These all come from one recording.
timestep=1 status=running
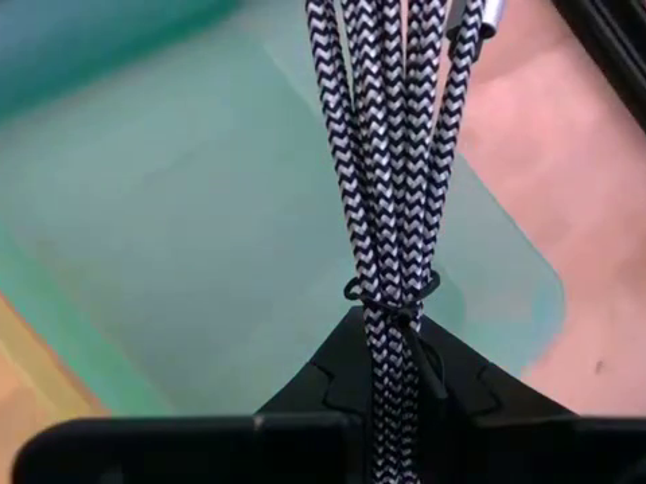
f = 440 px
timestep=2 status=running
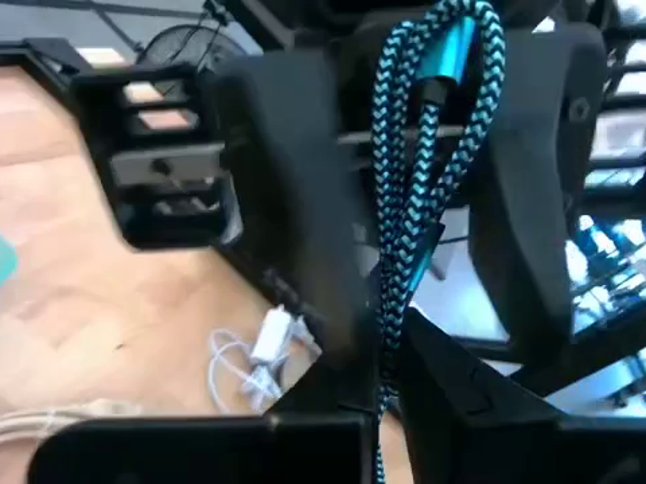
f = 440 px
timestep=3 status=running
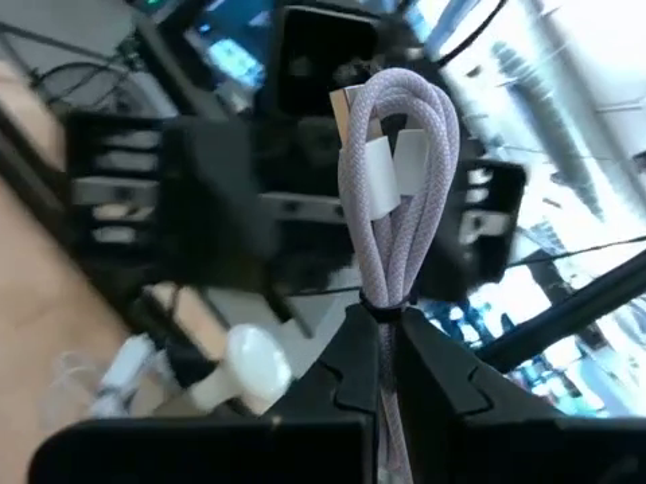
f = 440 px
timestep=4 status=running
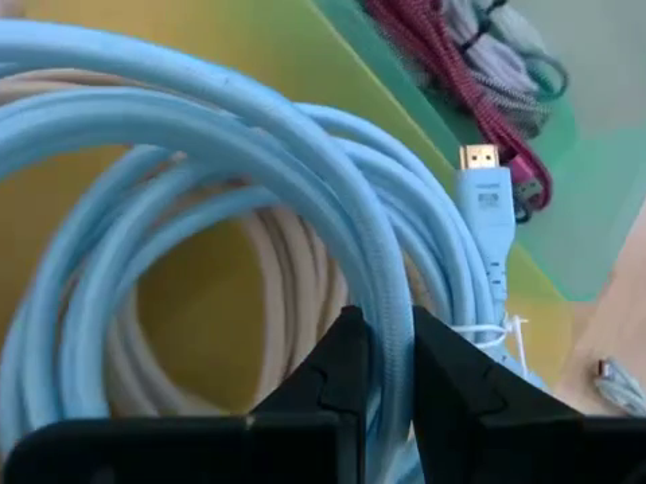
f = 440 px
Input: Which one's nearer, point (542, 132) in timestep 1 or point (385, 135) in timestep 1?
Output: Point (385, 135) in timestep 1.
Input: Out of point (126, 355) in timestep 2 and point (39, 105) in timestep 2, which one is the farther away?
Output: Point (39, 105) in timestep 2.
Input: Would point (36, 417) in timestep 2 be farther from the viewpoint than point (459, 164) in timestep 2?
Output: Yes.
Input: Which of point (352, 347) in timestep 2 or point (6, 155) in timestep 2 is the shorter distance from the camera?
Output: Point (352, 347) in timestep 2.
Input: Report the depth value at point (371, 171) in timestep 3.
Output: Roughly 9.5 centimeters.
